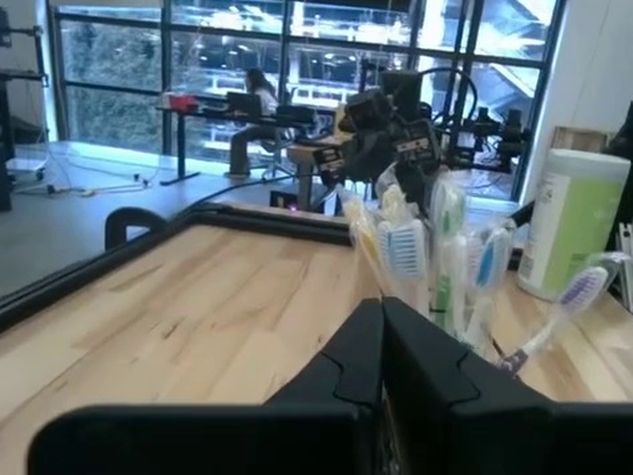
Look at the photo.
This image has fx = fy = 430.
Depth of the green cup from the viewer?

57.2cm

Can you estimate how long the green cup is?

20.7cm

Length of the straight line joining the toothbrushes at x=406, y=250 and the green cup at x=568, y=224?

43.7cm

Report the depth value at the toothbrushes.

22.7cm

